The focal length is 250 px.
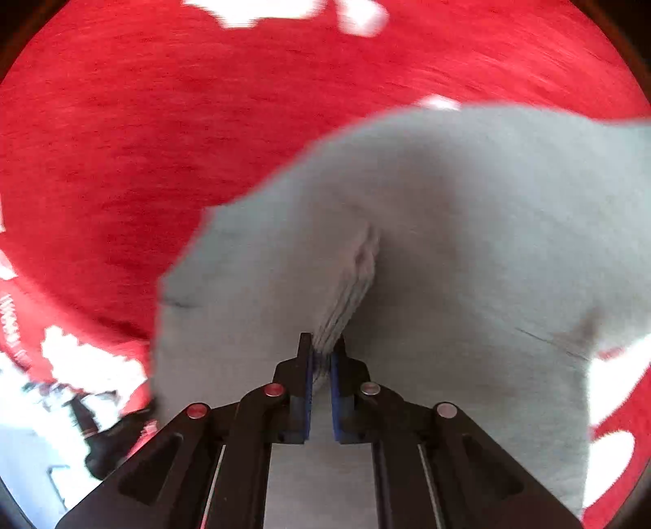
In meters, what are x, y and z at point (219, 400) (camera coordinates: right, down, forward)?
(-0.089, 0.110, 0.190)

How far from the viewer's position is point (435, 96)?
123 millimetres

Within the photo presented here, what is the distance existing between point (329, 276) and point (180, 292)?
174 millimetres

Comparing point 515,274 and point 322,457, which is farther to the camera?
point 322,457

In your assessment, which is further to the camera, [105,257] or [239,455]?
[105,257]

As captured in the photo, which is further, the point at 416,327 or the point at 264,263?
the point at 264,263

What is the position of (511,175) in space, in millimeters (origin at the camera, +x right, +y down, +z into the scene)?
(90, -48, 84)

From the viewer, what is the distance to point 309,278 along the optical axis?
152 mm

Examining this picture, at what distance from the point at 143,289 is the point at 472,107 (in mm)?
350

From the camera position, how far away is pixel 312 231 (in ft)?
0.499

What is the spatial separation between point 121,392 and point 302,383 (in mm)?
852

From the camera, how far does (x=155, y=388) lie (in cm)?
28.0

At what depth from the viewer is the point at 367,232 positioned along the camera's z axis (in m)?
0.127

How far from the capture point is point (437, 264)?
10.2 centimetres

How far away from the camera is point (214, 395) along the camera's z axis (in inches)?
7.62

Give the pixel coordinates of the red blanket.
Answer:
[162, 122]

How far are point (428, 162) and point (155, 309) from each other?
331 millimetres

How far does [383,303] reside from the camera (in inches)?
4.51
